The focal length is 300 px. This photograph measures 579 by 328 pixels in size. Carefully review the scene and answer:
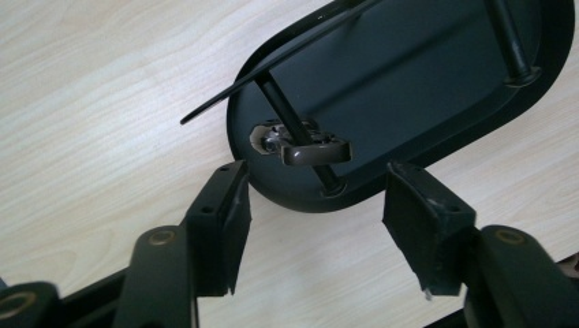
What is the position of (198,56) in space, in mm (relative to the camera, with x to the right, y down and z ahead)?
(-75, -89, 245)

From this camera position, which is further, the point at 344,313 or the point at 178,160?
the point at 344,313

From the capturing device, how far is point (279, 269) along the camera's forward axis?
0.295 meters

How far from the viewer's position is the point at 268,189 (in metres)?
0.269

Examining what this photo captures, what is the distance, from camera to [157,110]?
0.252 m

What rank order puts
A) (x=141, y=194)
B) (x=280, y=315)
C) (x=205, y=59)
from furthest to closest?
(x=280, y=315) → (x=141, y=194) → (x=205, y=59)

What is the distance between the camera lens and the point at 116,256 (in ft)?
0.916

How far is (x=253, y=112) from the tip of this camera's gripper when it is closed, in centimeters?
15.8

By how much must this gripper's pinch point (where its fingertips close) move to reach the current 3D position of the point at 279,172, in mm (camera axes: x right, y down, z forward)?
(-19, 0, 159)

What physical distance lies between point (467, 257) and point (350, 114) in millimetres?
204

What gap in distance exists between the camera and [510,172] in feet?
0.952

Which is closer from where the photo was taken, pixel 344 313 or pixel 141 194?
pixel 141 194

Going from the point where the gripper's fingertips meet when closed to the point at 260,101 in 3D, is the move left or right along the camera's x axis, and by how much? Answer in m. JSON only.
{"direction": "left", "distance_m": 0.035}

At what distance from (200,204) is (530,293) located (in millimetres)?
71

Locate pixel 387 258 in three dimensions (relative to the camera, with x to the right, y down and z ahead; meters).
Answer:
(0.099, 0.096, 0.301)

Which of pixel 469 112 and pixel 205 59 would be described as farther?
pixel 469 112

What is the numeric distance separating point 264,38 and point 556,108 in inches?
11.07

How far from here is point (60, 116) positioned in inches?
9.72

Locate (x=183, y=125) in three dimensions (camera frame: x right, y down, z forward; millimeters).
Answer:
(-92, -34, 256)

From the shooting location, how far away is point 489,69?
0.264 metres

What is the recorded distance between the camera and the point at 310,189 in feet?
0.914

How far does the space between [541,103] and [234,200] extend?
1.067 ft

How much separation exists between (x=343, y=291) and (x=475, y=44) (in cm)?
26.5

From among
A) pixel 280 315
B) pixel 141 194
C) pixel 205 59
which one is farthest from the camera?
pixel 280 315

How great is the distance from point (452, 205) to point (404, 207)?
1.6 cm

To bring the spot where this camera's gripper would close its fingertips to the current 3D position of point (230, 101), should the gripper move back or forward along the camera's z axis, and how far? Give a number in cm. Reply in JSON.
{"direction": "forward", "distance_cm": 13.5}

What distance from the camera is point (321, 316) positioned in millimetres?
310
